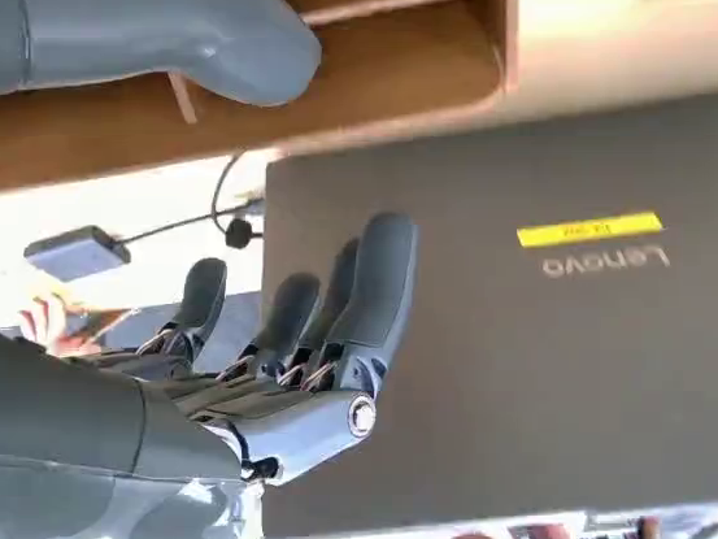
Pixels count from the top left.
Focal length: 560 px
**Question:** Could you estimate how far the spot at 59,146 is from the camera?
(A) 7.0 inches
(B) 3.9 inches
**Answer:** A

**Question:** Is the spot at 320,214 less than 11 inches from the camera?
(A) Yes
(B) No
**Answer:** B

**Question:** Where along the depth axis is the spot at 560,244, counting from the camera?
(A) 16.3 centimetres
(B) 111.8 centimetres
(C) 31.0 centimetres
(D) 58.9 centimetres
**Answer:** C

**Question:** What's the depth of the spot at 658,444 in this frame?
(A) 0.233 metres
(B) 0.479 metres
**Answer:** A

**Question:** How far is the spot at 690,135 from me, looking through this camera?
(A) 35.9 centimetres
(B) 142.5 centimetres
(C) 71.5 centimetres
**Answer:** A

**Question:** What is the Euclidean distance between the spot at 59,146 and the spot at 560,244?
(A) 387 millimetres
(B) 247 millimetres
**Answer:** B

